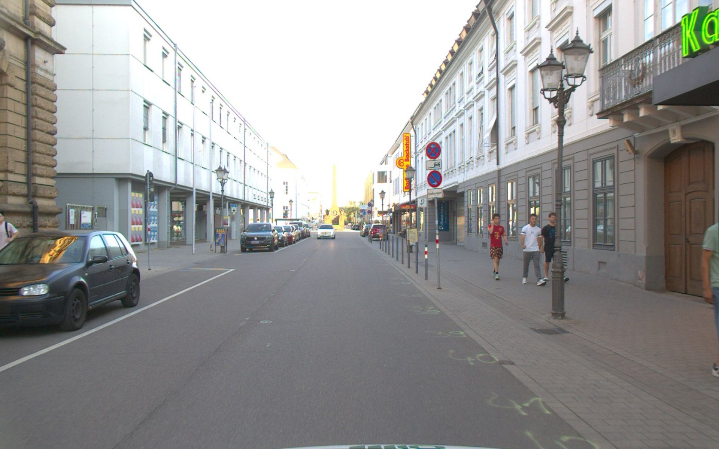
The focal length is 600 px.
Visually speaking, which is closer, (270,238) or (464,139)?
(270,238)

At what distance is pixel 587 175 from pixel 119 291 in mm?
13336

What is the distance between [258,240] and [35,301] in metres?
24.6

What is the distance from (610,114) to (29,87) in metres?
17.7

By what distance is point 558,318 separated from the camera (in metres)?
10.2

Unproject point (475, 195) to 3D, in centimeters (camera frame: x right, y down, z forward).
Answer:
(596, -131, 3276)

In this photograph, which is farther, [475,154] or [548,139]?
[475,154]

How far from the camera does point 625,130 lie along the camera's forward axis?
50.7 feet

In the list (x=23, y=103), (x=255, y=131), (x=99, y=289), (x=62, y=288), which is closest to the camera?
(x=62, y=288)

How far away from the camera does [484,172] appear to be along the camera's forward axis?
30.6m

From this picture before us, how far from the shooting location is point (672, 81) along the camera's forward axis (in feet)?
30.9

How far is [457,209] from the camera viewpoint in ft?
159

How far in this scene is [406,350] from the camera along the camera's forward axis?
294 inches

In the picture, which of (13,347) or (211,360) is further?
(13,347)

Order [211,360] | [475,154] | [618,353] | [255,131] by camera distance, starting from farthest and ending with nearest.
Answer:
1. [255,131]
2. [475,154]
3. [618,353]
4. [211,360]

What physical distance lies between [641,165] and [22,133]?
18454 mm

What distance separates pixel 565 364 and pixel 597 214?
37.6 feet

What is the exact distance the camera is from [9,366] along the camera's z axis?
6763 millimetres

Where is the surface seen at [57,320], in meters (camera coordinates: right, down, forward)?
(-4.39, 1.35, 8.62)

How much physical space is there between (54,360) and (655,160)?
43.2 ft

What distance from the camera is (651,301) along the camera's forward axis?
479 inches

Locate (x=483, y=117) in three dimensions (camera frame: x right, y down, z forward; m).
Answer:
(6.01, -5.03, 30.81)

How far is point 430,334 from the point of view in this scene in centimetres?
857
